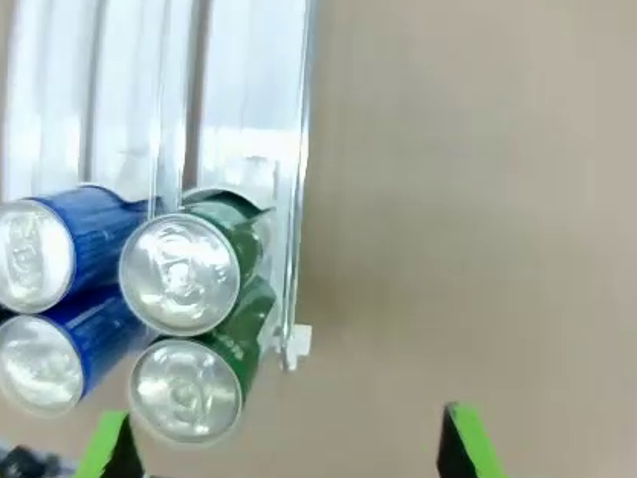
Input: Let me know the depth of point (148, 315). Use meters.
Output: 0.218 meters
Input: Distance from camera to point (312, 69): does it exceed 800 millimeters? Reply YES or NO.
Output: NO
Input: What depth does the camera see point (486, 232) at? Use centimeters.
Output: 34.9 centimeters
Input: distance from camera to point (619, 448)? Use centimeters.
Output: 37.1 centimeters
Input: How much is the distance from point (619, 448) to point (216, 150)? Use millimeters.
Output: 375 millimeters
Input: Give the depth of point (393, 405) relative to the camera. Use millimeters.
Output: 372 millimeters
